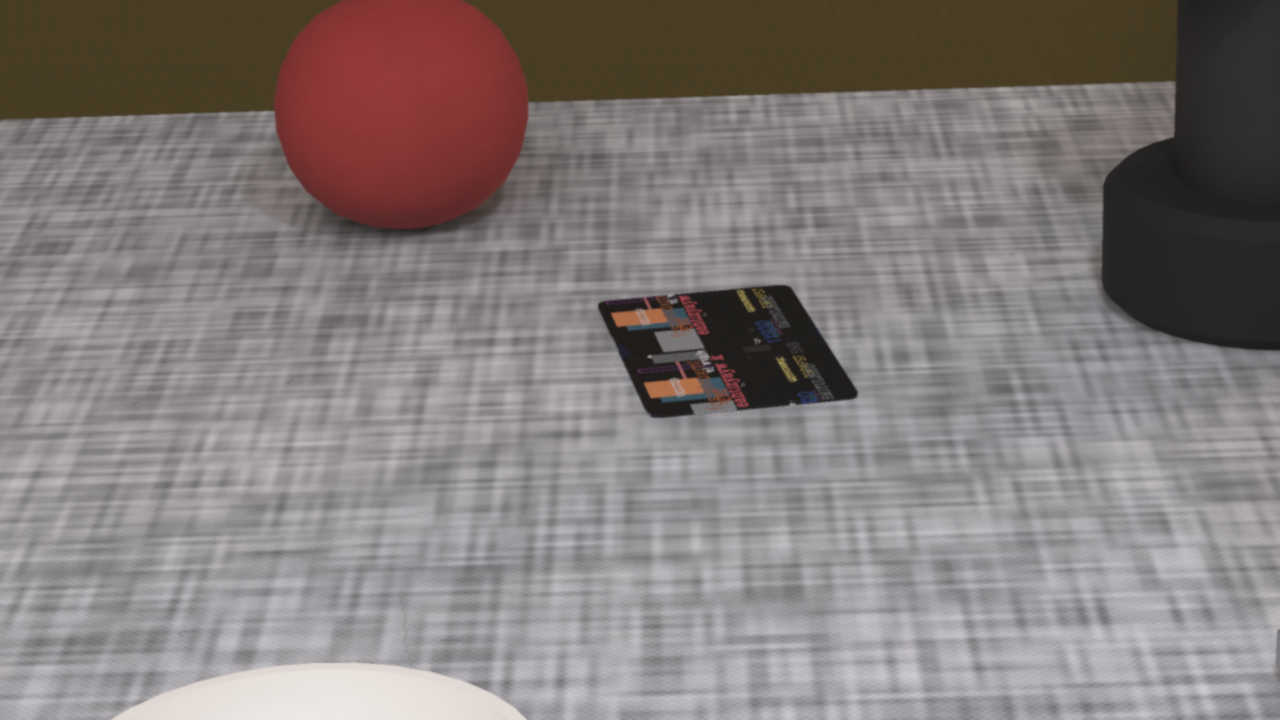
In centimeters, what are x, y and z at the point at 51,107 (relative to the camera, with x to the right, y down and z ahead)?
(-25.3, -10.9, 136.5)

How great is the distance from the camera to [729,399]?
799 millimetres

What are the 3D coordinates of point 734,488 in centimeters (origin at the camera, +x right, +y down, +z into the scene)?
(2.2, 3.0, 74.9)

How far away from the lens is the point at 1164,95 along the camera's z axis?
1036mm

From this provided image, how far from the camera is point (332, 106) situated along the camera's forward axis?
0.900 m

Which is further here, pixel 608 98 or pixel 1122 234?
pixel 608 98

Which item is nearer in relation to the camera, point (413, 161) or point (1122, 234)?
point (1122, 234)

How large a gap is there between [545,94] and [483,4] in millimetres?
47

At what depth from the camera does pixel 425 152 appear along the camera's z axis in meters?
0.900

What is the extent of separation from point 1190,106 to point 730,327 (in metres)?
0.134

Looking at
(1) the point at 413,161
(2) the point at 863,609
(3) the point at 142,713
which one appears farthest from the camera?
(1) the point at 413,161

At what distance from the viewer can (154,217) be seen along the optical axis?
0.955 meters

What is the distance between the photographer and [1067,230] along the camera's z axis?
0.914 m

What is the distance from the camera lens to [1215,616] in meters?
0.676

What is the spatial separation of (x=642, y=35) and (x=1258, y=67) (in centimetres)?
56.9

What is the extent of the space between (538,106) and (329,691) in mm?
451

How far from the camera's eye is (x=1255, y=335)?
815mm
